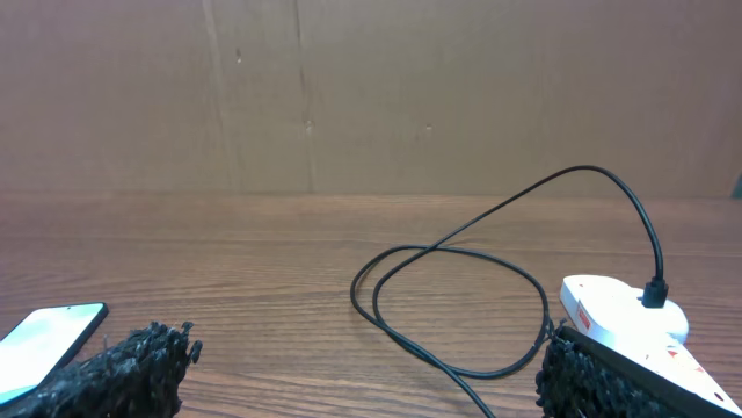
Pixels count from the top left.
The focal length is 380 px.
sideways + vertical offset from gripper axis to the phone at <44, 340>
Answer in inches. The in-plane displacement from the gripper axis to the phone at <44, 340> amounts to 11.4 in left and 6.9 in down.
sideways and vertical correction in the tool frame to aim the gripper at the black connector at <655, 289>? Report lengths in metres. The sideways and vertical offset from the gripper's axis to the black connector at <655, 289> is 0.230 m right and 0.113 m down.
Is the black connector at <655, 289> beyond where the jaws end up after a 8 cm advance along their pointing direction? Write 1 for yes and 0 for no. 1
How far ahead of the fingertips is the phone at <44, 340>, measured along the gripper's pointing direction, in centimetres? Something like 17.9 cm.
